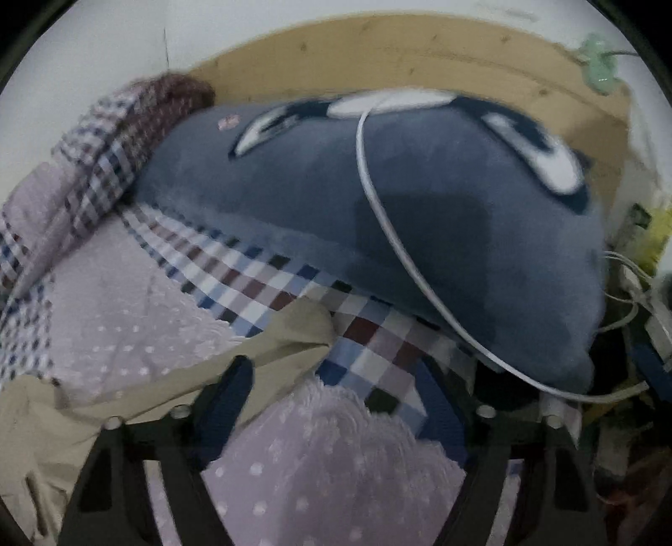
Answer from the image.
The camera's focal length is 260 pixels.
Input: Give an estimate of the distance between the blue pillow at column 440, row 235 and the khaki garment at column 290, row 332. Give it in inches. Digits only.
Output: 5.7
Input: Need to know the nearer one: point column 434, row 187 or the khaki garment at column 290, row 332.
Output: point column 434, row 187
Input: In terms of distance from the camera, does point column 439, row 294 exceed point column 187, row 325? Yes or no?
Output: No
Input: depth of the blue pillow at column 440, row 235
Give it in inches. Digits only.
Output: 6.4
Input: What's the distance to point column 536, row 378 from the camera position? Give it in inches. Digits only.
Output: 6.2
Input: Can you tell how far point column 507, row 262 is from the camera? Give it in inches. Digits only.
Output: 5.6
